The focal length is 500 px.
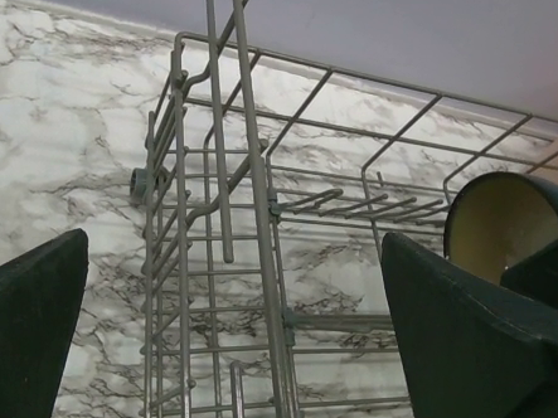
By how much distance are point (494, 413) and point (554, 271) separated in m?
0.263

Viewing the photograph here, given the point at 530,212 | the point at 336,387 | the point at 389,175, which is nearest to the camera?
the point at 530,212

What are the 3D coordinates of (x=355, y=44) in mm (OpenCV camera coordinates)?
(96, -206, 610)

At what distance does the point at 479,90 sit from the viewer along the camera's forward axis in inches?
27.78

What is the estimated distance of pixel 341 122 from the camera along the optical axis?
605mm

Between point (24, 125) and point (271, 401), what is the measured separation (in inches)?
12.57

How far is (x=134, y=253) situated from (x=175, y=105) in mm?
164

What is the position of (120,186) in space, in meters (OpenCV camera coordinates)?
(-0.143, -0.020, 0.439)

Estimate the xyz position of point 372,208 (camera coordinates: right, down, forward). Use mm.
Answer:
(103, -1, 556)

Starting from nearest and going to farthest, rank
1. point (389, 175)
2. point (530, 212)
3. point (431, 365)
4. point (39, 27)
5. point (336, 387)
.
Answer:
point (431, 365)
point (530, 212)
point (336, 387)
point (39, 27)
point (389, 175)

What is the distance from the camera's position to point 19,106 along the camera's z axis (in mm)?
433

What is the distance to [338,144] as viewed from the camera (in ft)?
1.916

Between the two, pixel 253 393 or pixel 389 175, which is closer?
pixel 253 393

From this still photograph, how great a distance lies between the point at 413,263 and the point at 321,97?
512mm

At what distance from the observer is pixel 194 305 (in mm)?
417

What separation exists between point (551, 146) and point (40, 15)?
0.645 m

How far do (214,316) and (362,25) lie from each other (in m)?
0.385

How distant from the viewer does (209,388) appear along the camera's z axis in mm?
390

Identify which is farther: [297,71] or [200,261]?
[297,71]

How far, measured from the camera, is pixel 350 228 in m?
0.529

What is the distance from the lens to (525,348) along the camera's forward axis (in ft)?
0.239

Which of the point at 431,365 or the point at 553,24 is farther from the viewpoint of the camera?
the point at 553,24

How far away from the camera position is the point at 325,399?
42.6cm
